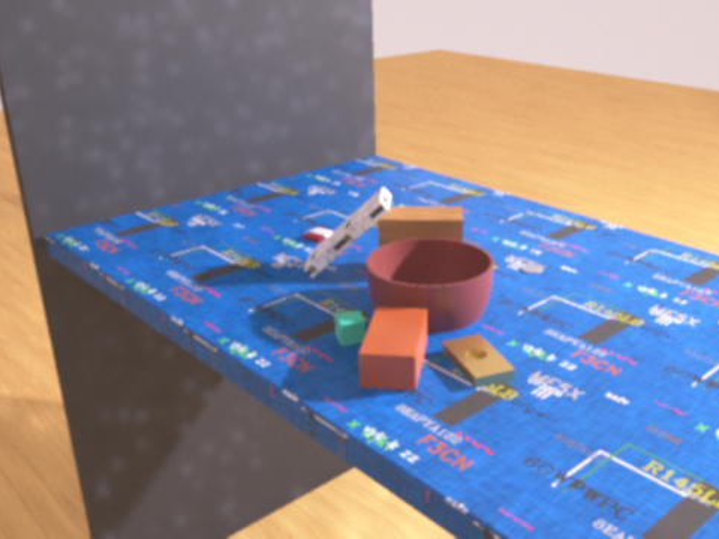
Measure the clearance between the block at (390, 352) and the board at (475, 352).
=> Approximately 0.016 metres.
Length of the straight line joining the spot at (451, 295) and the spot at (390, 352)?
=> Approximately 0.108 metres.
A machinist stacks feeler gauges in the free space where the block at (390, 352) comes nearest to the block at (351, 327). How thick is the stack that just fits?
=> Approximately 0.009 metres.
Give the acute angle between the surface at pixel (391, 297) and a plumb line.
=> Approximately 4 degrees.
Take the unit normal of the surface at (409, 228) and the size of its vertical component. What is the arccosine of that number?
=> Approximately 88 degrees.
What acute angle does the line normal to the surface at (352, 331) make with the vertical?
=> Approximately 89 degrees.
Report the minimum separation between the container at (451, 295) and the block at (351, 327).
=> Approximately 0.024 metres.
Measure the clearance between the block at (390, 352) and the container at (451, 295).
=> Approximately 0.006 metres.
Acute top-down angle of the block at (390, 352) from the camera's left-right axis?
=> Approximately 79 degrees.
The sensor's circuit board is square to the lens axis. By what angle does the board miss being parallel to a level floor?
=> Approximately 67 degrees.
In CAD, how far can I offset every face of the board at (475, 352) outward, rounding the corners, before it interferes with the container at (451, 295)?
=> Approximately 0.029 metres.
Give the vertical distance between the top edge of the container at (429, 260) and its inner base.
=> Approximately 0.051 metres.
